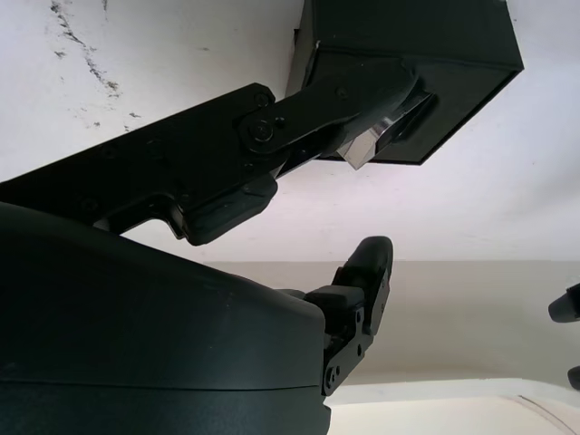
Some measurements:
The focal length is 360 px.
<question>Give me the direct distance from the spot at pixel column 159, row 83 to the spot at pixel column 164, row 109. Give it in mm. Roughly is fine. Tell me briefly.</question>
<answer>Somewhere around 25 millimetres.</answer>
<question>The spot at pixel column 285, row 80 is how far from the camera? Give it in mm. Roughly is fine. Tell me briefly.</question>
<answer>Estimated at 200 millimetres.</answer>
<question>If I drew a straight line from the spot at pixel column 375, row 232 to the spot at pixel column 285, row 80, how long would it be? Give it in mm. Roughly is fine. Tell me briefly.</question>
<answer>About 364 millimetres.</answer>
<question>Is the spot at pixel column 159, row 83 in front of the spot at pixel column 38, row 140, as seen from the camera? (Y/N)</question>
<answer>Y.</answer>
